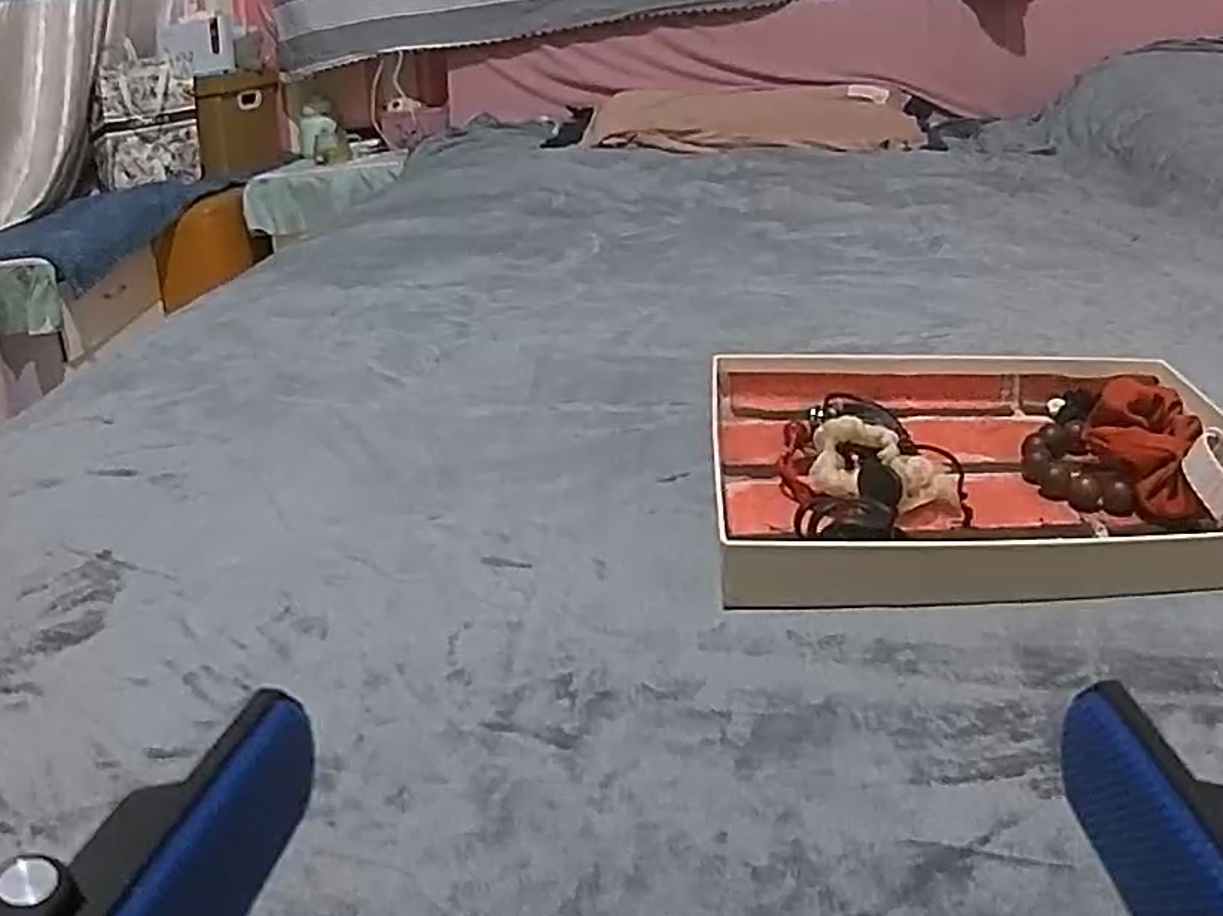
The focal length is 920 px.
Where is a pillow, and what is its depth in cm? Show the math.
Location: (756, 119)
Opposite edges: (592, 119), (912, 119)
Span in pixels = 912 - 592 = 320 px
Real span ≈ 65.9 cm
Depth = focal length · real span / span in pixels = 920 · 65.9 / 320 = 189.5 cm
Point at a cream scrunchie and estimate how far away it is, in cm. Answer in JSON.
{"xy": [868, 461], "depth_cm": 46.7}
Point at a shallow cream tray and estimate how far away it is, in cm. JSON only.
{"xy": [1024, 580], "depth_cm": 40.2}
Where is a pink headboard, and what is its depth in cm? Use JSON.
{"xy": [979, 27], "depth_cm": 186.2}
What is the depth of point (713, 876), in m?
0.277
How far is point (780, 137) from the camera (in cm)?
170.4
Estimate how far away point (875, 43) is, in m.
1.894
